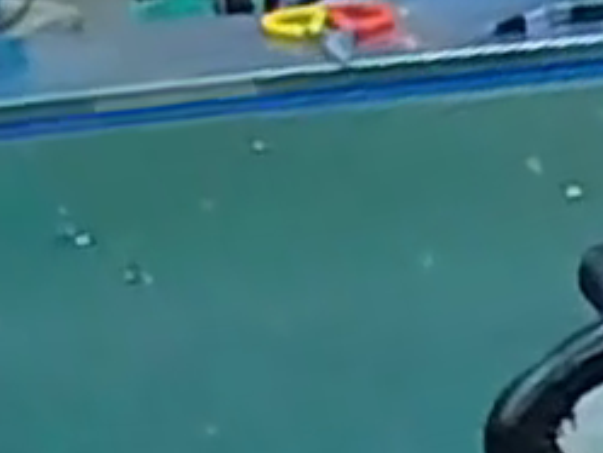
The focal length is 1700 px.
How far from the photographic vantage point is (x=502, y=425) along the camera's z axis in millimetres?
705

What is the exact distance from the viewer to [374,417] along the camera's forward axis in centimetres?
84.0

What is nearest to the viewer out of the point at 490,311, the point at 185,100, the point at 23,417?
the point at 23,417

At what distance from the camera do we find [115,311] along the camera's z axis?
99.5 centimetres

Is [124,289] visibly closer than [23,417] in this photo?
No

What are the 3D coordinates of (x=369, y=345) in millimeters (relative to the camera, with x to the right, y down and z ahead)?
(37, 65, 933)

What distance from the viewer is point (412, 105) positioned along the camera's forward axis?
130.9 cm

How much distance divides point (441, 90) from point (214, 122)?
17.8 cm

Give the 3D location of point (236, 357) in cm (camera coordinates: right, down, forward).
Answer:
(-3.5, 7.0, 91.7)

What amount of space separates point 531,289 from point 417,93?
1.229ft

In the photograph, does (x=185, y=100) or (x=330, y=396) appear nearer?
(x=330, y=396)

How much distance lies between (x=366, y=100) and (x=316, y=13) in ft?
0.508

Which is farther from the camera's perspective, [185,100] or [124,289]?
[185,100]

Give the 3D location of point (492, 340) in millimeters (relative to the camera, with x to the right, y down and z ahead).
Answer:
(102, 61, 920)

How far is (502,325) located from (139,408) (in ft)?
0.692

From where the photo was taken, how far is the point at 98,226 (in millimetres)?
1107

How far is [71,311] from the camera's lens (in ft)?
3.295

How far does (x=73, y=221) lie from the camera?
1.120 metres

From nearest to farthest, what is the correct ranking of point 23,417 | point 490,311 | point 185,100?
point 23,417 → point 490,311 → point 185,100

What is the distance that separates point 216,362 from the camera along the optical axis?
2.985 ft

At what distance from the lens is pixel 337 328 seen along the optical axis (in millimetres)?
955

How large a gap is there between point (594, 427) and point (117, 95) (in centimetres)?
68.8

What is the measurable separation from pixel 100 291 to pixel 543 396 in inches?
15.69
